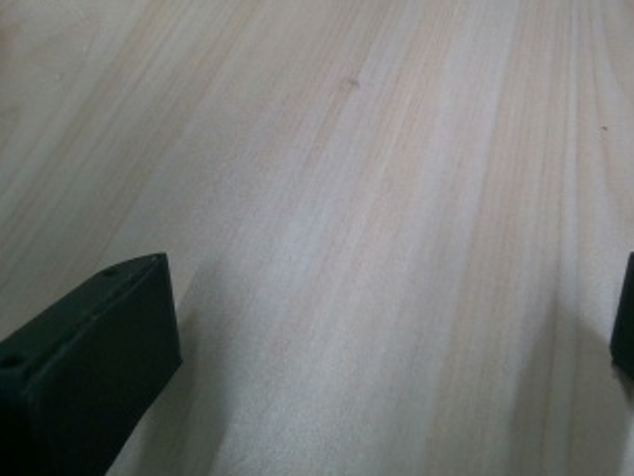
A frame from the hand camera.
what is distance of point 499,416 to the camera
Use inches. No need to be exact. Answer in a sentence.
The estimated depth of point 499,416 from the camera is 3 inches.
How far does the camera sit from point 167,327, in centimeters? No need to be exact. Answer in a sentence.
From the lens, point 167,327 is about 8 centimeters away.
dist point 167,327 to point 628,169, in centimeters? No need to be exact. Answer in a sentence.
Taking depth into account, point 167,327 and point 628,169 are 12 centimeters apart.
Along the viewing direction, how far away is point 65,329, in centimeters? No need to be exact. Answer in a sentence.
The distance from the camera to point 65,329 is 6 centimeters.
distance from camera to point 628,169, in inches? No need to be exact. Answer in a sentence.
The z-distance from the camera to point 628,169 is 4 inches.
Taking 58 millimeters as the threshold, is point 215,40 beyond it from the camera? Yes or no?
Yes.
